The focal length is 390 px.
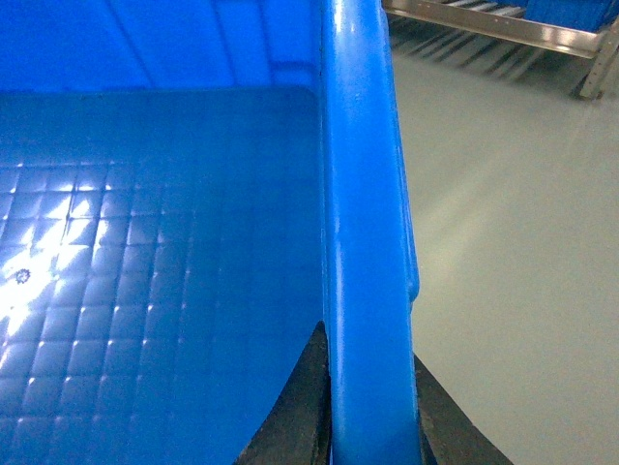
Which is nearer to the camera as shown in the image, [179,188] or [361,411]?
[361,411]

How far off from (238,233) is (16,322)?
146mm

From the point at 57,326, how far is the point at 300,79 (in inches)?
8.95

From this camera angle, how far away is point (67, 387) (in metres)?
0.22

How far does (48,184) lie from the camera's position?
27.2 centimetres

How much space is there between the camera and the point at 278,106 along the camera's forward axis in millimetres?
280

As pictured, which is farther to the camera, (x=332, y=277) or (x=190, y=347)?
(x=190, y=347)

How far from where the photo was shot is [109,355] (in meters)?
0.23

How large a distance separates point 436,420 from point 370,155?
0.05 metres

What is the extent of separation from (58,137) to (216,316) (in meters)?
0.18

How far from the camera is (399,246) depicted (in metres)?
0.08

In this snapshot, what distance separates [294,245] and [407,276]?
0.579 feet

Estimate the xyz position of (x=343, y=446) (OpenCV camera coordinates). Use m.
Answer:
(0.005, 0.036, 0.068)

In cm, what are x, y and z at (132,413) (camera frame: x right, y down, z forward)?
(-10.4, 9.7, 21.6)

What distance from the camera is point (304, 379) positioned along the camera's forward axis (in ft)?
0.24

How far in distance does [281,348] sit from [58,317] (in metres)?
0.14

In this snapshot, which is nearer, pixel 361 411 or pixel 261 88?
pixel 361 411

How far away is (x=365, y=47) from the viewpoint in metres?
0.10

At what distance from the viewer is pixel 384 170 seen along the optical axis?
0.09 metres

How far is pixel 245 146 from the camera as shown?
0.891ft

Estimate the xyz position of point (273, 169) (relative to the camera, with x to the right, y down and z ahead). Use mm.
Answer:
(-30, -49, 266)
